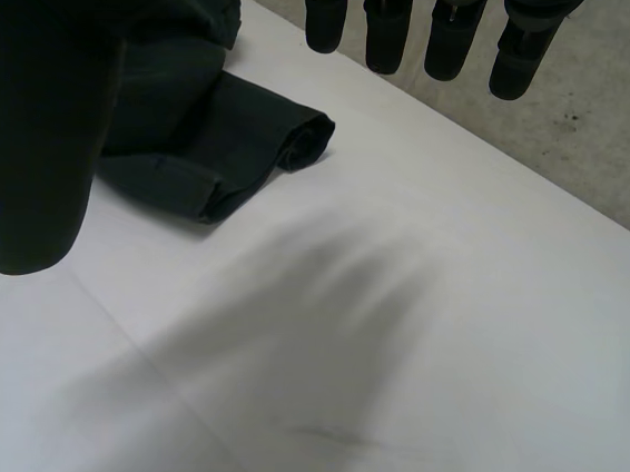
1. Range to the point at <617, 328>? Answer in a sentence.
The camera's distance to the point at <617, 328> comes out to 334 millimetres.
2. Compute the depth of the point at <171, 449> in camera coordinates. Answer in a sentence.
The distance between the lens and the point at <171, 449> is 153 millimetres.
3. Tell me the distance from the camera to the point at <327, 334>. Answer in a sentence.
The point at <327, 334> lies at roughly 219 millimetres from the camera.
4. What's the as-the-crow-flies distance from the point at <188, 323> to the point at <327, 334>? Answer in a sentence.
The vector from the point at <188, 323> to the point at <327, 334> has a length of 68 millimetres.
